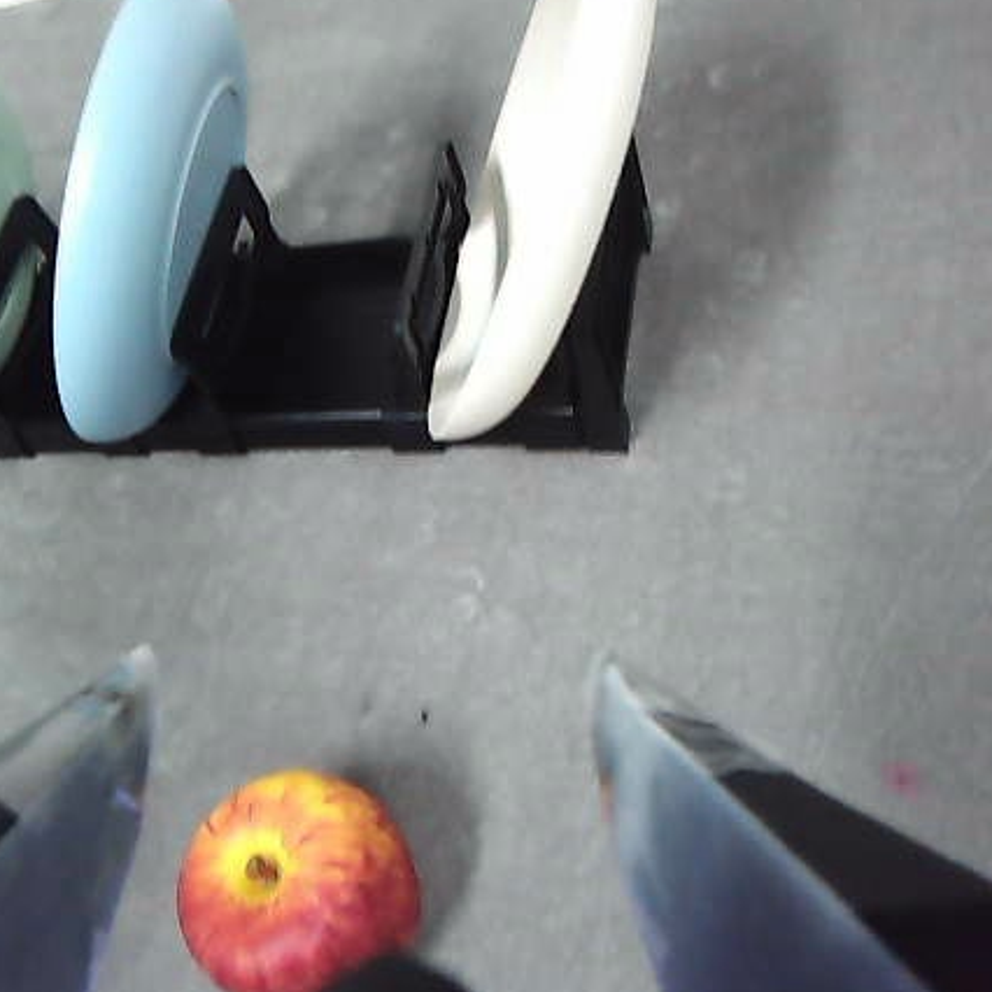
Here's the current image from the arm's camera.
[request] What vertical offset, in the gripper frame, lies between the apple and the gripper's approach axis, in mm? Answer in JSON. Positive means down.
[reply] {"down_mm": 148}
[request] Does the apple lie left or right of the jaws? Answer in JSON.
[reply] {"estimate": "left"}
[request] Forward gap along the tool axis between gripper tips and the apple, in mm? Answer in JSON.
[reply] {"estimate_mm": 129}
